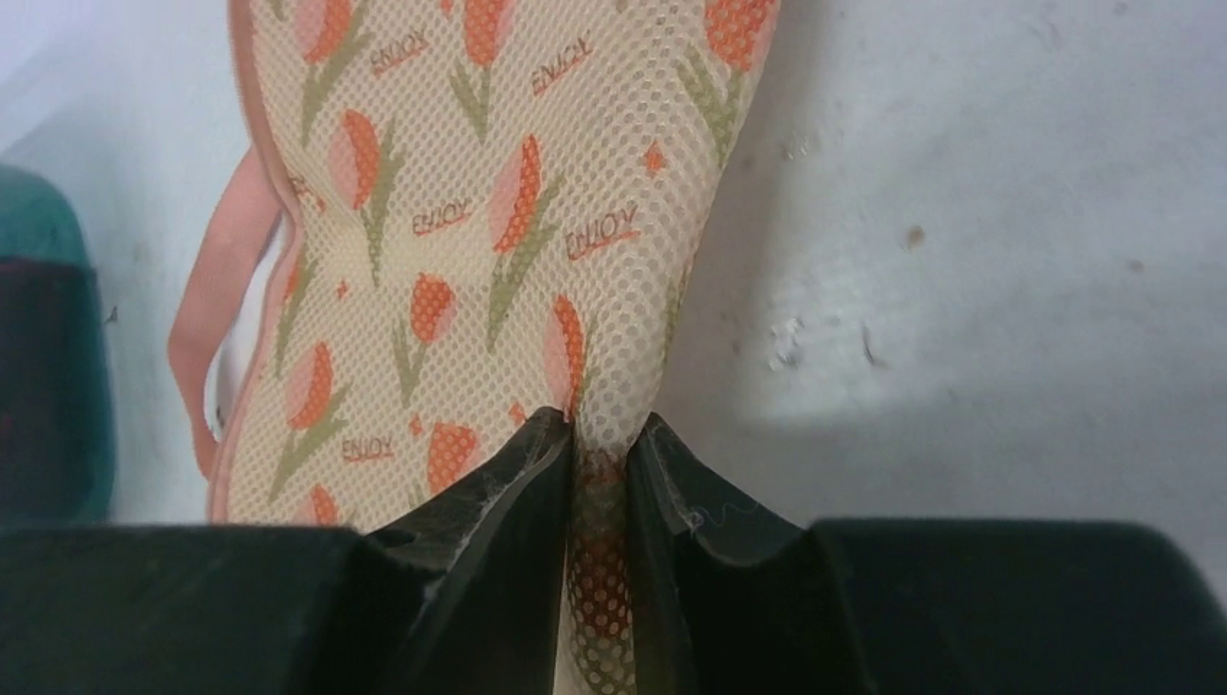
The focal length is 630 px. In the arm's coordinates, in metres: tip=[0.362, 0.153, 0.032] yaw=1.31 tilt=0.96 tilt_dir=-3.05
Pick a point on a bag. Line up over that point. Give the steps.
Bag: at (497, 136)
Where the gripper would land: (596, 423)
Error right in the picture ≈ -0.035 m
Error up in the picture ≈ 0.076 m
Picture right, in the arm's axes = (cos(yaw), sin(yaw)) = (cos(1.31), sin(1.31)) = (0.258, 0.966)
Picture up, in the arm's axes = (-sin(yaw), cos(yaw)) = (-0.966, 0.258)
Move = error right × picture right + error up × picture up = -0.035 × (0.258, 0.966) + 0.076 × (-0.966, 0.258) = (-0.082, -0.014) m
Target = tip + move = (0.362, 0.153) + (-0.082, -0.014) = (0.280, 0.139) m
Length of the move = √((-0.082)² + (-0.014)²) = 0.083 m
Lined up to begin with (within 0.02 m)? 0.083 ≥ 0.02, so no
